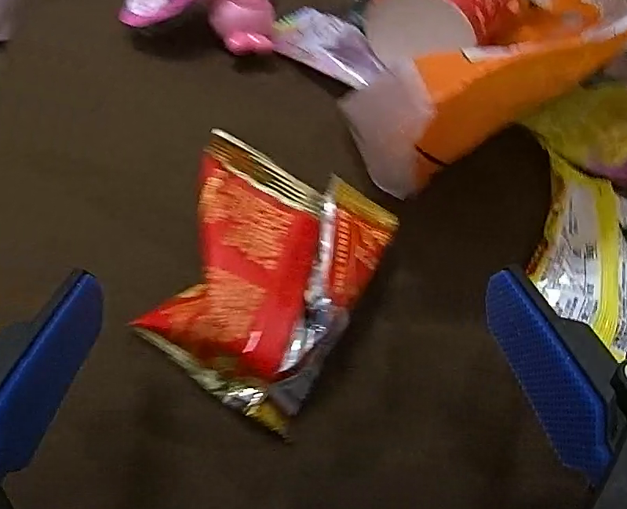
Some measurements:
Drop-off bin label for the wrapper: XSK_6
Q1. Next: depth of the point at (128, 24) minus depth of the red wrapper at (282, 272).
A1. The gap is 5.6 cm.

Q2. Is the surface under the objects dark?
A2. Yes, it's dark brown.

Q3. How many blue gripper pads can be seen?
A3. There are two blue gripper pads.

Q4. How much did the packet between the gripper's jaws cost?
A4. The photo doesn't show what the packet cost.

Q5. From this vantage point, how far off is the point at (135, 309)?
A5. About 15.5 cm.

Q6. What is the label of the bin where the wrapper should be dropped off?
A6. The wrapper should go in the bin labelled XSK_6.

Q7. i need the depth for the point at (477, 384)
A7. Around 17.5 cm.

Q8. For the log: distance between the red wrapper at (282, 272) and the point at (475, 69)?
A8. ~8.2 cm

